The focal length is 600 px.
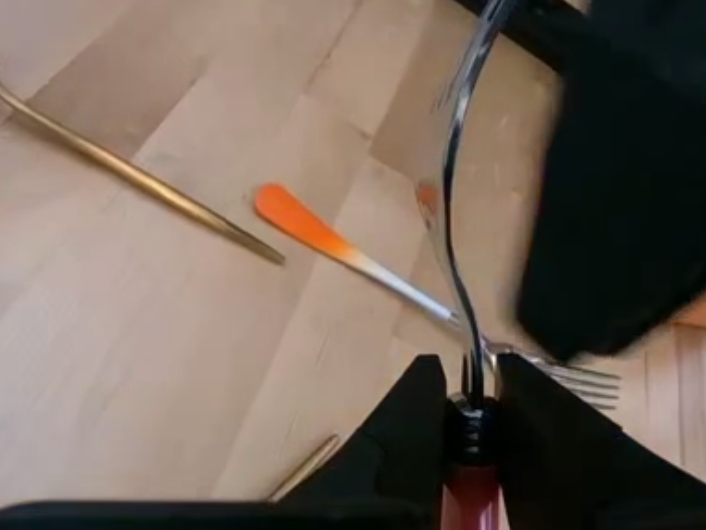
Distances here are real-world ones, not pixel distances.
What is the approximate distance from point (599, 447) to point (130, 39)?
0.998ft

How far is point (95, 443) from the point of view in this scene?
0.696ft

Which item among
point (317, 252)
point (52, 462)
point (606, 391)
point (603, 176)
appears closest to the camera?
point (603, 176)

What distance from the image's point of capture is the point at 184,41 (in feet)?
1.046

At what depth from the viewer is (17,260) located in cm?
23.2

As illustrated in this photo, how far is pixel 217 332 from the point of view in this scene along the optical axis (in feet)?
0.819

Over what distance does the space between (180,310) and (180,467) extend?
2.44 inches

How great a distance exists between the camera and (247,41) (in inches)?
13.32

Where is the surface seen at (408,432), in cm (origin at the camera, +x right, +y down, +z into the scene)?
(0.7, 2.0, 7.2)

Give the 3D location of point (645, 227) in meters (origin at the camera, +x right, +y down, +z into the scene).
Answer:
(0.032, -0.004, 0.062)

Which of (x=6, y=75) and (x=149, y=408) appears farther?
(x=6, y=75)

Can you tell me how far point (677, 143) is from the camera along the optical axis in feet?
0.191

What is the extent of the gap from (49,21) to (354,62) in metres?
0.162

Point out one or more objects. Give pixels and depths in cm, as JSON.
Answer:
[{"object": "orange-handled fork", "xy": [369, 265], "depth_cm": 29.7}, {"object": "gold fork", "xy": [54, 121], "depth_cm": 26.2}]

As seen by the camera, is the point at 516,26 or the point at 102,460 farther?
the point at 516,26

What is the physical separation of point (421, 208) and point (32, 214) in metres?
0.174

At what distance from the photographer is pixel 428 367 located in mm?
97

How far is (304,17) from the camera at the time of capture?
369 mm
